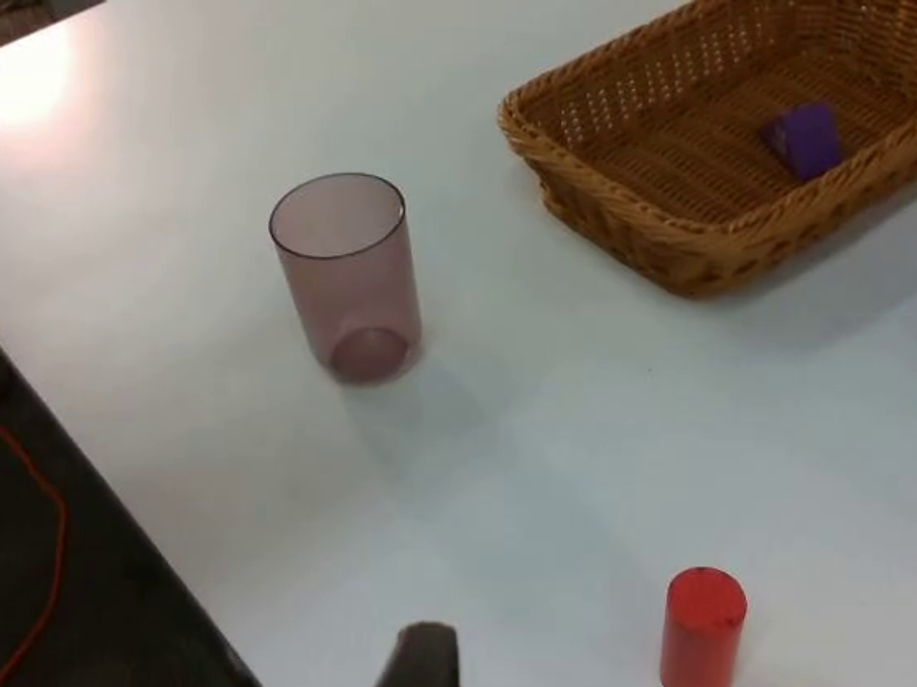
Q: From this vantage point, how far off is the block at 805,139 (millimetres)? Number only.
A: 612
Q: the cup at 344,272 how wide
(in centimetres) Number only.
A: 6.4
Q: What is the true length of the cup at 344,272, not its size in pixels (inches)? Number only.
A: 4.4
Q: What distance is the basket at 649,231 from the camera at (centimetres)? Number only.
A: 52.1
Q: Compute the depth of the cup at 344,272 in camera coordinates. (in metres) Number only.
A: 0.489
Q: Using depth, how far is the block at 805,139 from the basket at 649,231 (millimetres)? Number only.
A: 161
